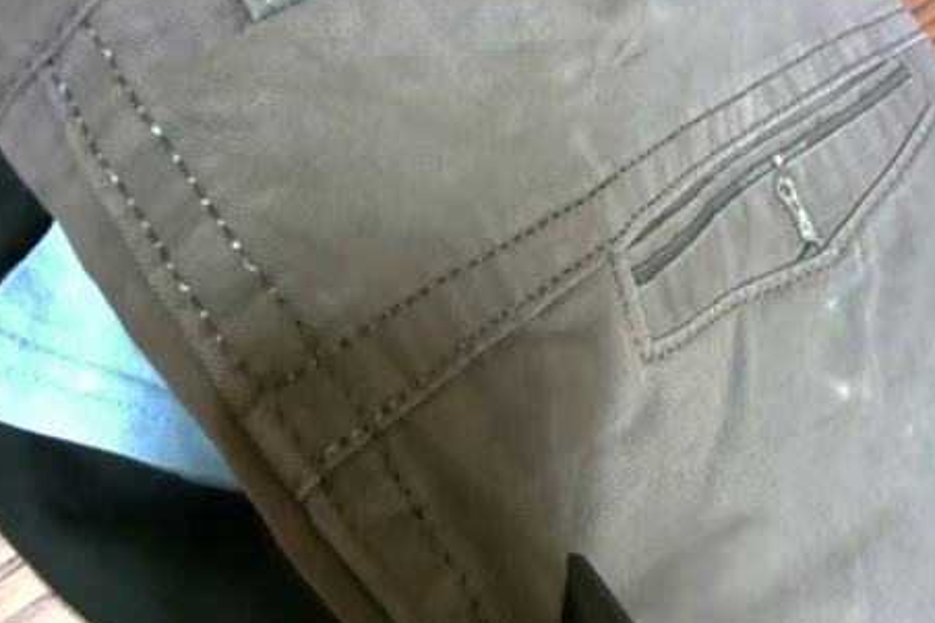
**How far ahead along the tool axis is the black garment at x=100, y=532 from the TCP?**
The black garment at x=100, y=532: 3.9 cm.

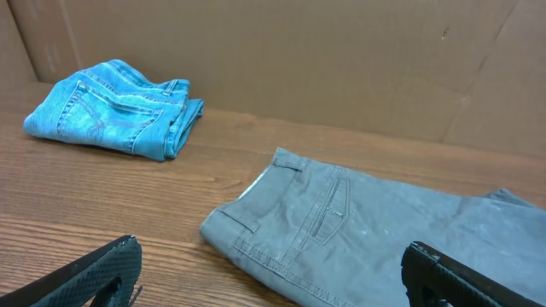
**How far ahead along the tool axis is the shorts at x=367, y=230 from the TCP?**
The shorts at x=367, y=230: 19.2 cm.

